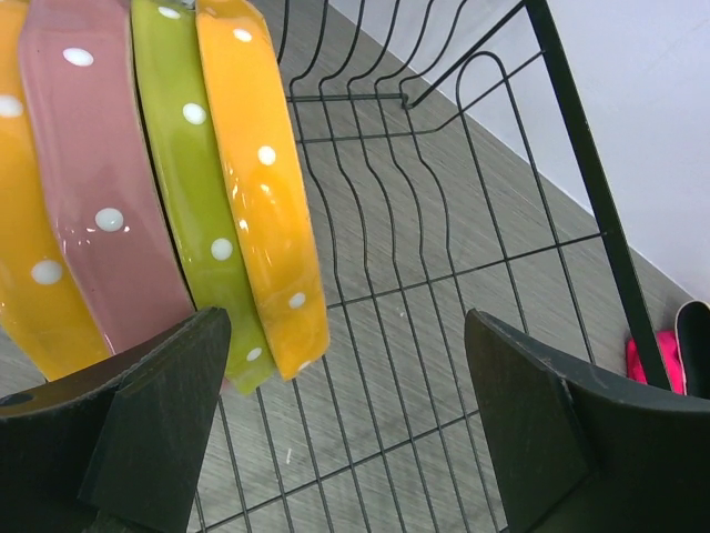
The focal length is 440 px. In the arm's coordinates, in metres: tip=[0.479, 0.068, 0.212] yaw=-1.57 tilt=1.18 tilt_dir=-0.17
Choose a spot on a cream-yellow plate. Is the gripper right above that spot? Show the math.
Cream-yellow plate: pixel (240, 67)
Where the gripper would land: (319, 331)
Gap right in the picture ≈ -0.043 m
Gap up in the picture ≈ 0.083 m
Picture right, in the arm's axes = (cos(yaw), sin(yaw)) = (cos(-1.57), sin(-1.57)) = (0.001, -1.000)
Picture up, in the arm's axes = (-sin(yaw), cos(yaw)) = (1.000, 0.001)
Move = gap right · picture right + gap up · picture up = -0.043 · (0.001, -1.000) + 0.083 · (1.000, 0.001) = (0.083, 0.043) m
Target = tip + move = (0.479, 0.068) + (0.083, 0.043) = (0.562, 0.111) m
Length of the move = √(0.083² + 0.043²) = 0.093 m
Lined up (within 0.02 m)? 0.093 ≥ 0.02, so no
